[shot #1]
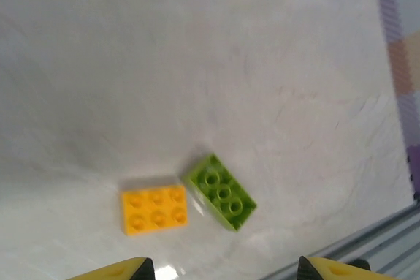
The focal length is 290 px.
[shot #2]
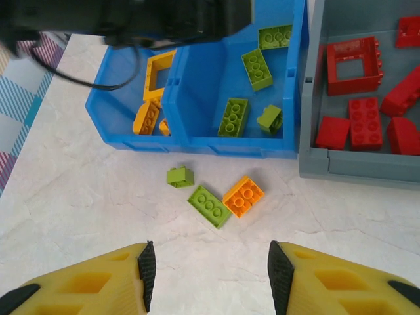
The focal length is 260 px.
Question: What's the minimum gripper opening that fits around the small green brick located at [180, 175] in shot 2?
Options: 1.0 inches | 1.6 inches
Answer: 1.6 inches

